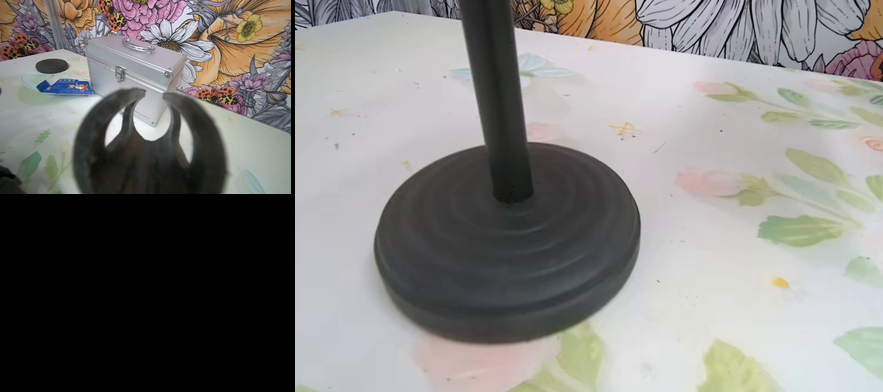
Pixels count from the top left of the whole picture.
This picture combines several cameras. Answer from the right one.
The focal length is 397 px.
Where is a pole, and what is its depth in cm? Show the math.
Position in the image: (494, 44)
Opposite edges: (466, 49), (515, 42)
Apparent span = sqrt((515 - 466)**2 + (49 - 42)**2) = 49 px
True span ~ 1.7 cm
Distance = focal length * true span / apparent span = 397 * 1.7 / 49 = 13.8 cm
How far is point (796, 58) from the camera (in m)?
0.55
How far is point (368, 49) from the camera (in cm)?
41.5
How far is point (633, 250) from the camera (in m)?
0.18
